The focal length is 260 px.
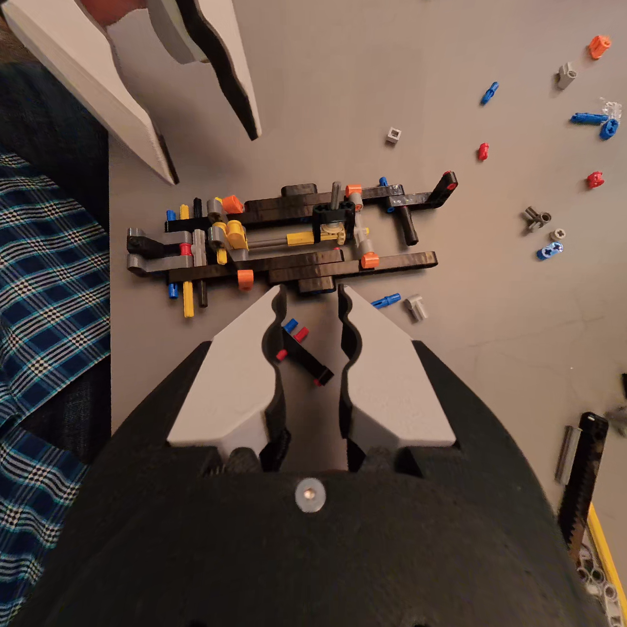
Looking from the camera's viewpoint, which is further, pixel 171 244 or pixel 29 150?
pixel 29 150

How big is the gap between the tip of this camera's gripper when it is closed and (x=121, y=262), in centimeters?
11.8

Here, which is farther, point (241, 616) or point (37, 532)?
point (37, 532)

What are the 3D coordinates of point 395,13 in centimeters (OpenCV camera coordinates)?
(6.5, -23.8, 20.9)

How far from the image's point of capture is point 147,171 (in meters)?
0.17

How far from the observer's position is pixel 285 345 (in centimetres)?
14.8

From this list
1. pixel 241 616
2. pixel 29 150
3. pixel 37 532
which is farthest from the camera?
pixel 29 150

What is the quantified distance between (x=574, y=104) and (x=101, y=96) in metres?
0.31

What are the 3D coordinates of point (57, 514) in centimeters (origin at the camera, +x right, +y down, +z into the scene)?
(-13.5, 10.6, 13.8)

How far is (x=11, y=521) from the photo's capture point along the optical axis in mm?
134

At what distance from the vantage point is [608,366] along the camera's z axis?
0.16 metres

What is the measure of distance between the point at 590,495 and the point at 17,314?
0.33 m

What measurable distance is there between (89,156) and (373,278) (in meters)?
0.23

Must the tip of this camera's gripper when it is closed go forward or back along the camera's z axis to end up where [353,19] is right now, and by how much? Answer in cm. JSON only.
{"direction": "forward", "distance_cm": 5.3}

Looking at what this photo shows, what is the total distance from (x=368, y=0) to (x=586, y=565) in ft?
1.31

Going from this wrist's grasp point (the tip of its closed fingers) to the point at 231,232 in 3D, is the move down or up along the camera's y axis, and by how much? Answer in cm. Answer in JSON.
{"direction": "up", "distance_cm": 2.9}

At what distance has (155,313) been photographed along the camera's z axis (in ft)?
0.51

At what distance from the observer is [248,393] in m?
0.07

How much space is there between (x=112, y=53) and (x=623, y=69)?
0.35 metres

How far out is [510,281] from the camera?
17.0 cm

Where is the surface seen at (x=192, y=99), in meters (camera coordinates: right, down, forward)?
(-0.085, -0.150, 0.184)

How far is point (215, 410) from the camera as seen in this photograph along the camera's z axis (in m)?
0.07

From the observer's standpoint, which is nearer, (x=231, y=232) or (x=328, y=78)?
(x=231, y=232)

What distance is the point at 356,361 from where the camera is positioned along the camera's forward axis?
86 mm

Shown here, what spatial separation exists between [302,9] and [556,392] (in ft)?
1.07

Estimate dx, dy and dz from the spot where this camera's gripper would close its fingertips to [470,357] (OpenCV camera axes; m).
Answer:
(0.095, 0.041, 0.007)

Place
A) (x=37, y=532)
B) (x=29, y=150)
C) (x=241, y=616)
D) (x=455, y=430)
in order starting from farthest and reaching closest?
(x=29, y=150) > (x=37, y=532) > (x=455, y=430) > (x=241, y=616)
